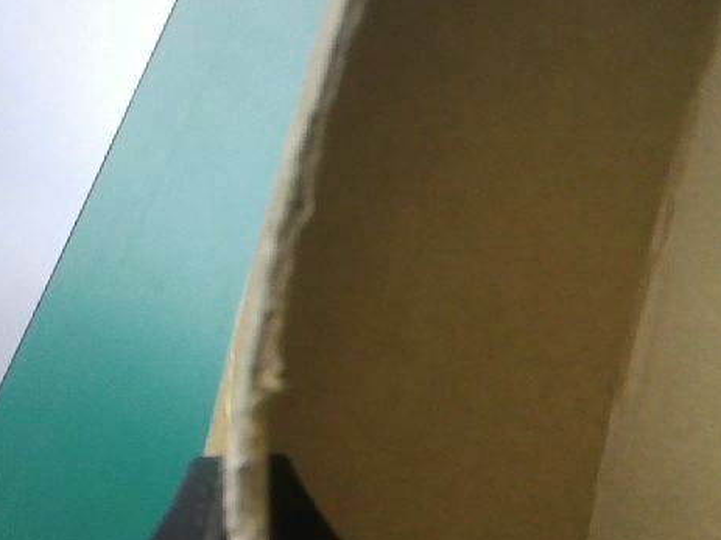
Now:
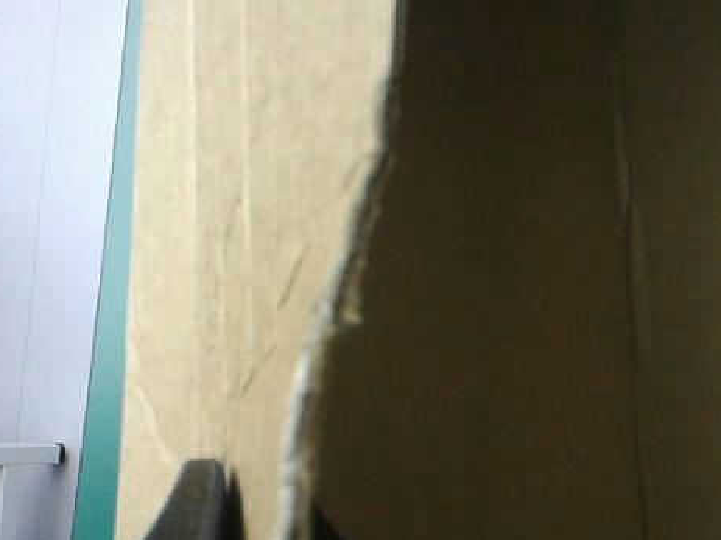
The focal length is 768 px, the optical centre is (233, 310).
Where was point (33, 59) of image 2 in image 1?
out of view
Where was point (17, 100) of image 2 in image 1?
out of view
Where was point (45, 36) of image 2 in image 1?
out of view
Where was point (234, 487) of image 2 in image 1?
on the gripper
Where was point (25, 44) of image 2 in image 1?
out of view
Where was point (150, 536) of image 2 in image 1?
on the gripper
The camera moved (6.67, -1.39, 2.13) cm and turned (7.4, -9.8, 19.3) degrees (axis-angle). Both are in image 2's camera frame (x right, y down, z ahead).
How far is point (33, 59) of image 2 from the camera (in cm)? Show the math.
Match in image 1: out of view, so can't triangulate
Depth by eye ≈ 186.6 cm
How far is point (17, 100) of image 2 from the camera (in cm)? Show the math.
Match in image 1: out of view, so can't triangulate
Depth by eye ≈ 189.8 cm
